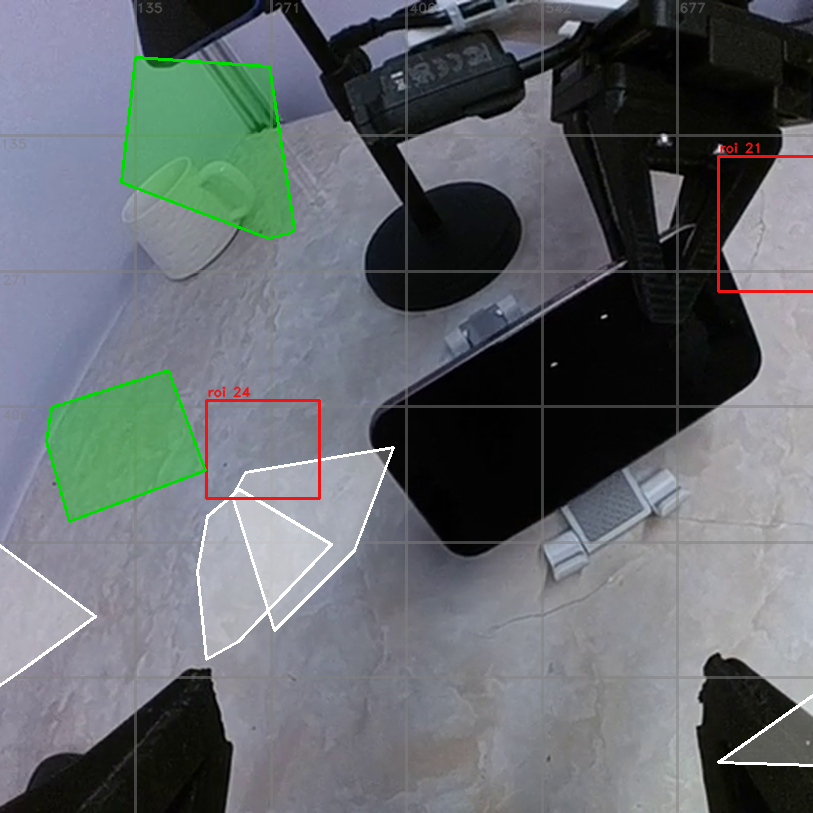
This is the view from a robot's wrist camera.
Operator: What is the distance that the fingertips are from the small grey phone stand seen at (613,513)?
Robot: Approximately 16.9cm
